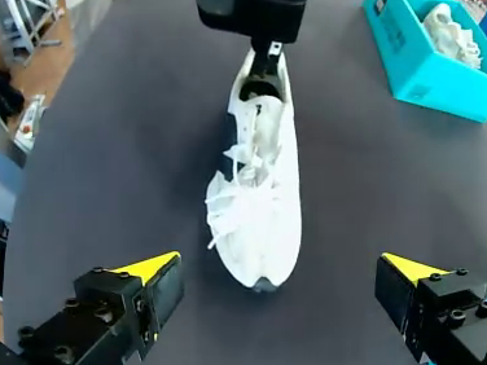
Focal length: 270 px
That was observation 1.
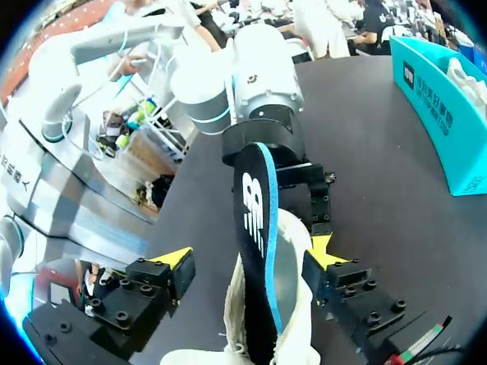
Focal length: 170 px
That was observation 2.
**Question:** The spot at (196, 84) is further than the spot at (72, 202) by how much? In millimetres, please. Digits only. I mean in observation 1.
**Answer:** 90

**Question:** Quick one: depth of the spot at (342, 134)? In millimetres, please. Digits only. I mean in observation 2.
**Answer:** 283

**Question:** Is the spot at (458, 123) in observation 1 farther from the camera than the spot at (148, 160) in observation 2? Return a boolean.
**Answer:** false

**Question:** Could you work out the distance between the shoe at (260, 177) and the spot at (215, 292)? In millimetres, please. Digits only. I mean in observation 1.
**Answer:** 154

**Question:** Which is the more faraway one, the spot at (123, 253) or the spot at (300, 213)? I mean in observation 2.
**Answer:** spot at (123, 253)

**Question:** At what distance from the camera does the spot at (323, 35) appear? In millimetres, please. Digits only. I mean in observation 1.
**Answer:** 506

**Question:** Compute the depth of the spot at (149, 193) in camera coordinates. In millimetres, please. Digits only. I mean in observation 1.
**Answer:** 352

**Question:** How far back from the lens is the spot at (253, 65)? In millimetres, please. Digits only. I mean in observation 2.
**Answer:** 194

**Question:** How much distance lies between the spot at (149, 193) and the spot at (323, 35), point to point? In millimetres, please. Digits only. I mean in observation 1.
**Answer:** 468

